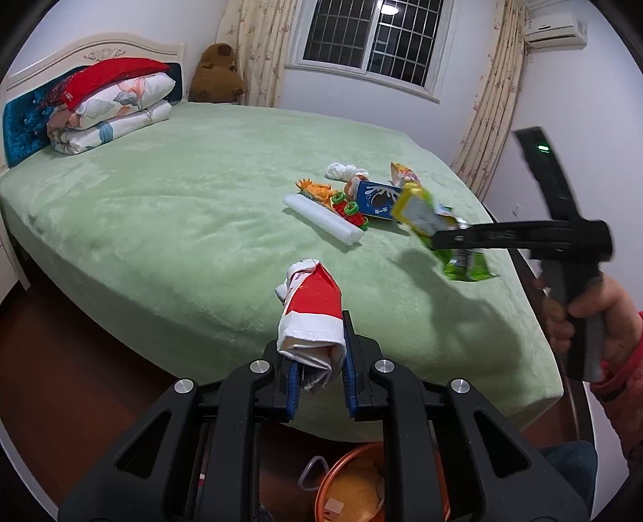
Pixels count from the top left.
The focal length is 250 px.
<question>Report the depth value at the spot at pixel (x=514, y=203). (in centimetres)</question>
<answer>160.8 cm</answer>
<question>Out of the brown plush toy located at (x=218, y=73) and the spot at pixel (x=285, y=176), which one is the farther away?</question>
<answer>the brown plush toy located at (x=218, y=73)</answer>
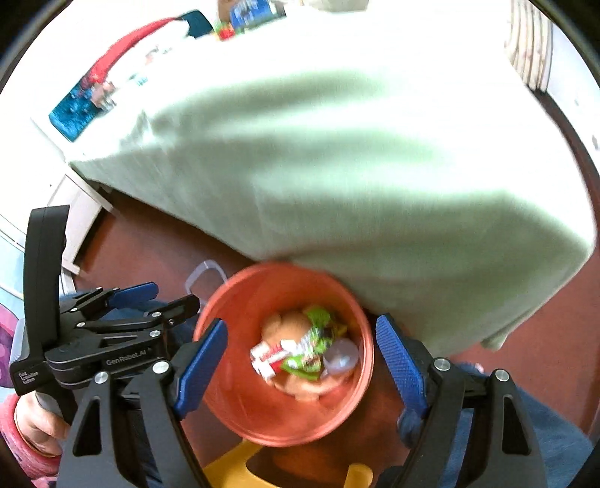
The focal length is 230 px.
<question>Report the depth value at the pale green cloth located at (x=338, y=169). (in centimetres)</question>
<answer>11.2 cm</answer>
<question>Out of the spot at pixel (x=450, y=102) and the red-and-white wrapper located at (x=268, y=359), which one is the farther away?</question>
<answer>the red-and-white wrapper located at (x=268, y=359)</answer>
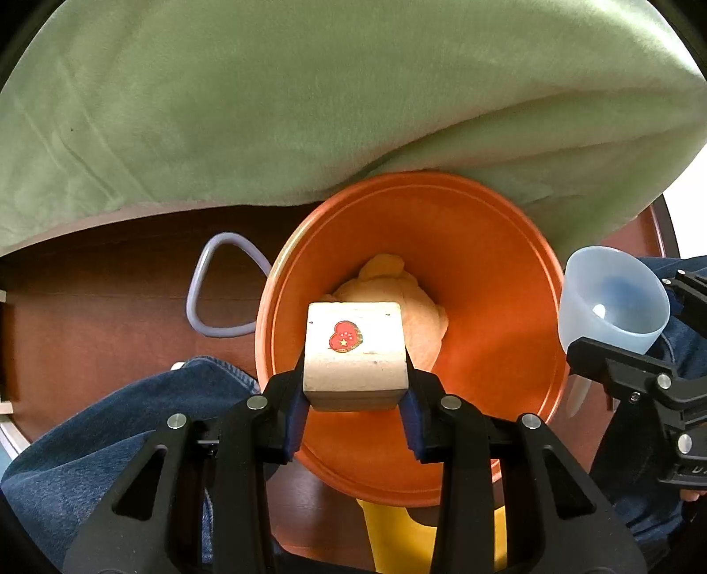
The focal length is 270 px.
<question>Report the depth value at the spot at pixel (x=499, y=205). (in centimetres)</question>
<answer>18.2 cm</answer>
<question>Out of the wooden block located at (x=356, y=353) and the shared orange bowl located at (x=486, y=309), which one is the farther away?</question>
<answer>the shared orange bowl</answer>
